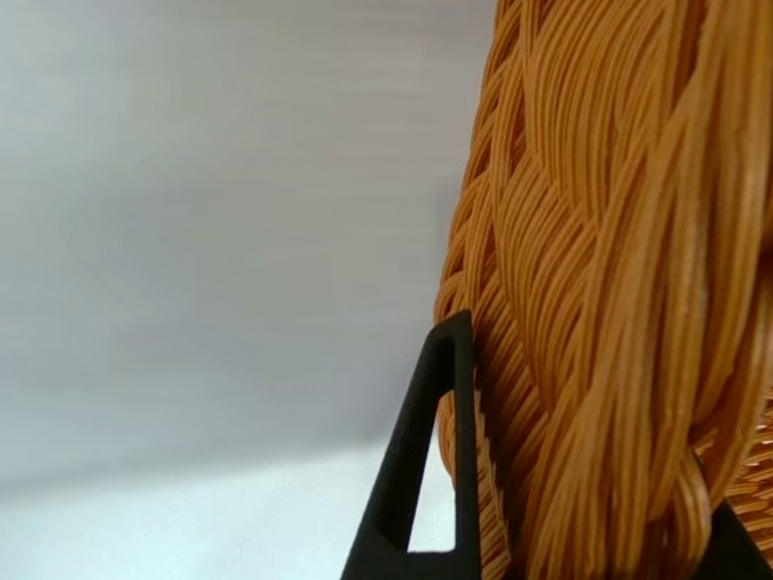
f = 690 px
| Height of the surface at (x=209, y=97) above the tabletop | 0.0 cm |
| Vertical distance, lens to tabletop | 17.3 cm |
